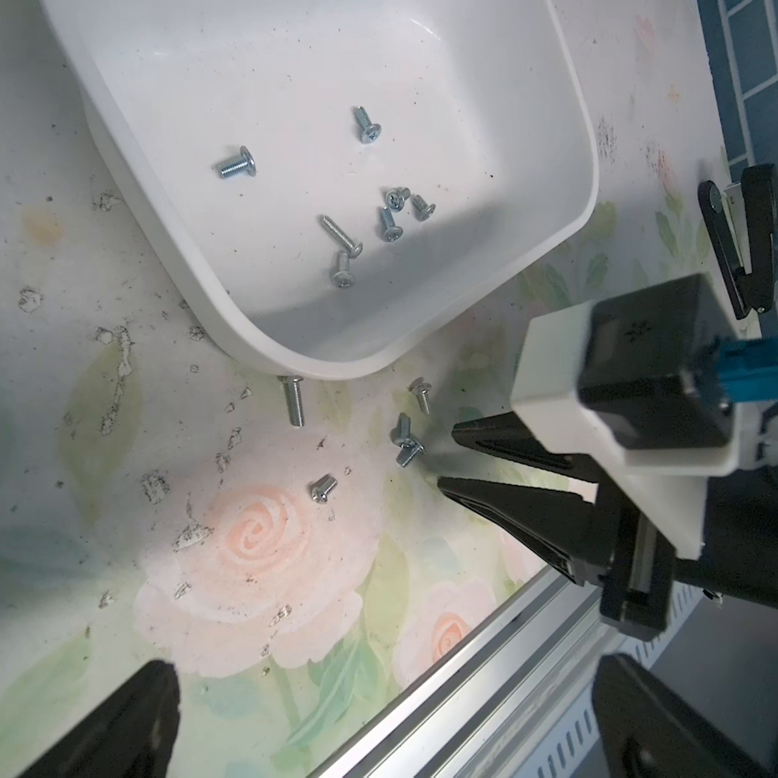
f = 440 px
hand-cam up/down offset from the tool axis to the screw at (x=347, y=242):
2 in up
depth of the screw at (x=347, y=242):
9 in
